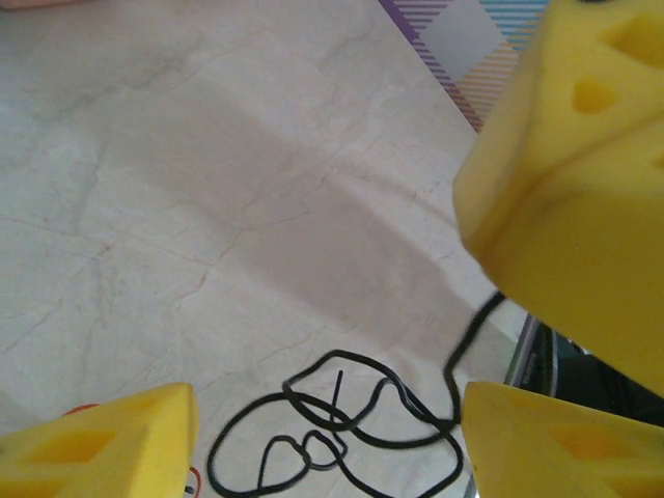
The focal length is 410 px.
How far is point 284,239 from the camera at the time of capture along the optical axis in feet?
0.95

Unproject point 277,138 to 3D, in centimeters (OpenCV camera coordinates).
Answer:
(-3.9, -8.9, 32.3)

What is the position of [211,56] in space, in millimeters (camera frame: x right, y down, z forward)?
(-90, -152, 317)

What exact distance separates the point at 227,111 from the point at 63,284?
6.70 inches

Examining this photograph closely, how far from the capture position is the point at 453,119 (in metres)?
0.52

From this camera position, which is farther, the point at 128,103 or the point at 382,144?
the point at 382,144

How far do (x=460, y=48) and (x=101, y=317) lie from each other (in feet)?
1.90

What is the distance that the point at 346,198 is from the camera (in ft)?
1.12

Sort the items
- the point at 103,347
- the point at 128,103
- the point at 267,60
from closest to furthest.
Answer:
1. the point at 103,347
2. the point at 128,103
3. the point at 267,60

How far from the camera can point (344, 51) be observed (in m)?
0.43

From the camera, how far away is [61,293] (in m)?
0.20

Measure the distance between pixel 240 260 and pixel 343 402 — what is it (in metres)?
0.11

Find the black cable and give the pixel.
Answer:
[342,416]

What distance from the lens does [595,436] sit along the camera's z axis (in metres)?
0.07

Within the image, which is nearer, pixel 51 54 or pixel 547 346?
pixel 51 54

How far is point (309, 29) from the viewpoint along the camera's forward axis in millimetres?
411

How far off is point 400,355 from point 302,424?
10.0 centimetres

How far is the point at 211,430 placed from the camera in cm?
21.1
